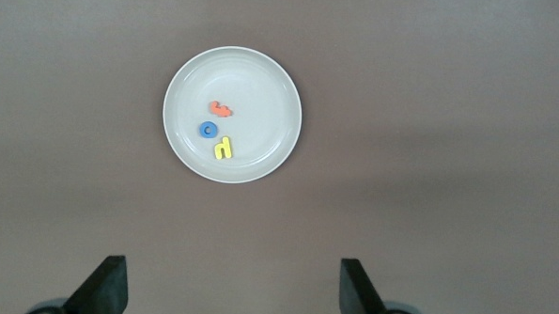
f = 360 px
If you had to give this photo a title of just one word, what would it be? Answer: Tabletop
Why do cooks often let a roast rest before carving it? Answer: Resting helps the meat hold on to its juices when it is cut.
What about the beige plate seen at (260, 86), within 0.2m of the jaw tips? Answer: No
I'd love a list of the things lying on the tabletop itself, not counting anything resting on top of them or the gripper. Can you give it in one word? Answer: Plate
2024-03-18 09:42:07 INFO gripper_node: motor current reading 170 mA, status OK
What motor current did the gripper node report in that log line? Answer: 170 mA
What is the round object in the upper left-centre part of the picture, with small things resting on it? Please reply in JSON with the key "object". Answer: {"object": "plate"}
